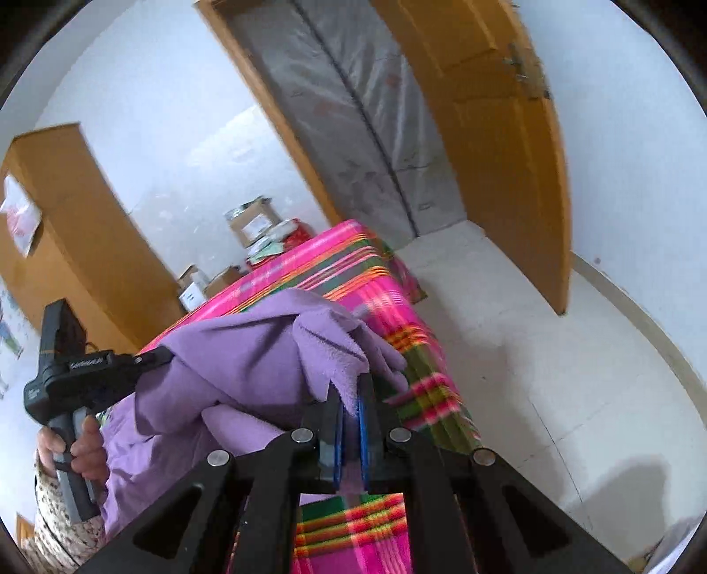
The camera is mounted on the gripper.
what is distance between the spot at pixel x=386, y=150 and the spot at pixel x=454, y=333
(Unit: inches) 43.7 in
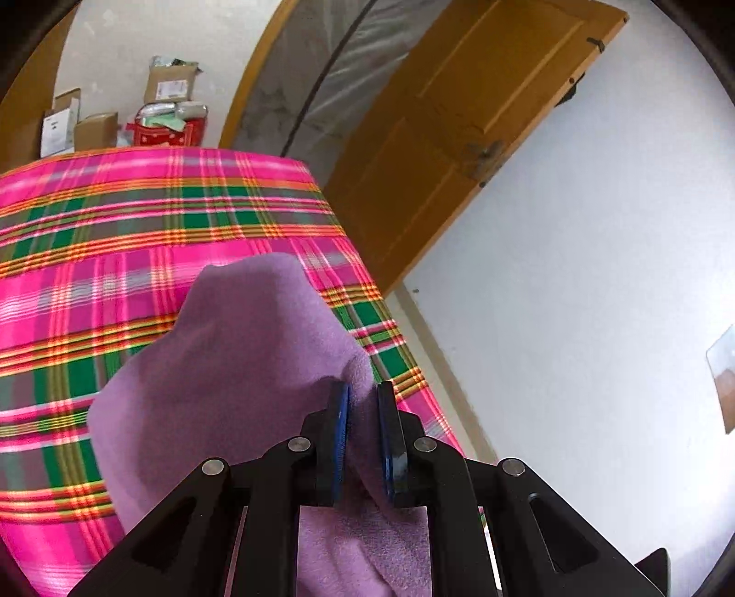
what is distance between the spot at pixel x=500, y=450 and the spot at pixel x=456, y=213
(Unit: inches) 42.5 in
